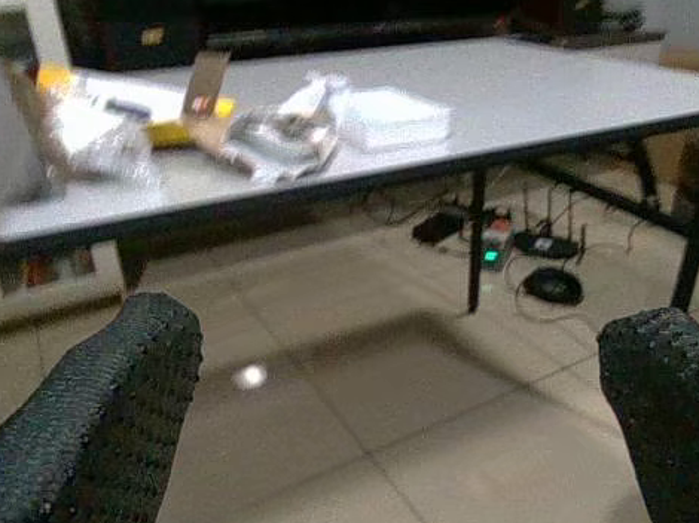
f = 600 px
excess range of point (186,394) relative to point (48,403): 2.9 cm
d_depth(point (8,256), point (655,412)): 32.7 cm
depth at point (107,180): 48.9 cm
